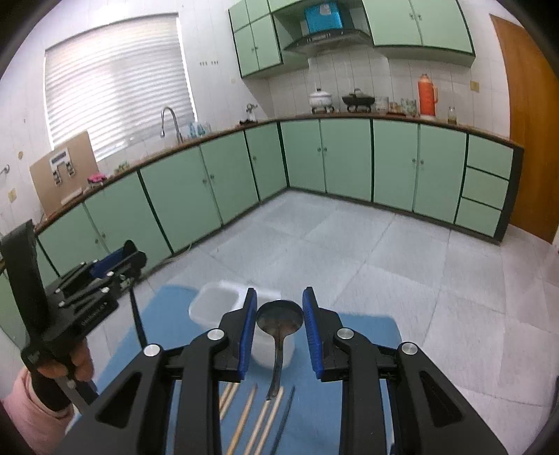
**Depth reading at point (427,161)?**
116 cm or so.

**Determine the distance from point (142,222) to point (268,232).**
About 93 cm.

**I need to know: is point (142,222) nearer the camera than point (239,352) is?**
No

